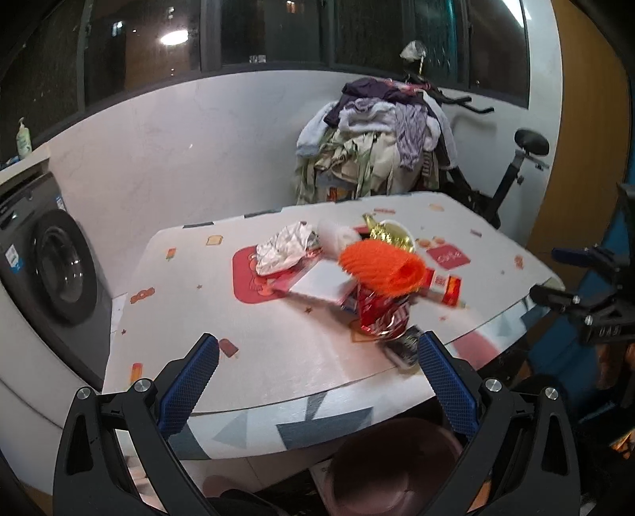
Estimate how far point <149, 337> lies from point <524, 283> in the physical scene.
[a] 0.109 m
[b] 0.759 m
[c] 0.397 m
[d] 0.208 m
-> b
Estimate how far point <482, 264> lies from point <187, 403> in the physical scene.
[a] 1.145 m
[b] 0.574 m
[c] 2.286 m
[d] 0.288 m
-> b
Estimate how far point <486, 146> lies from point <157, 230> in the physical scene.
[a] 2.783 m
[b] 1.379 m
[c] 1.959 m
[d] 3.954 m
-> c
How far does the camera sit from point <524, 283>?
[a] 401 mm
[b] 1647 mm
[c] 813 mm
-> a
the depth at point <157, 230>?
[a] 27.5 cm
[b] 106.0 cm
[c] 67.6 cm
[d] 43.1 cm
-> b
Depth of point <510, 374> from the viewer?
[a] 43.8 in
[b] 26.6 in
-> b
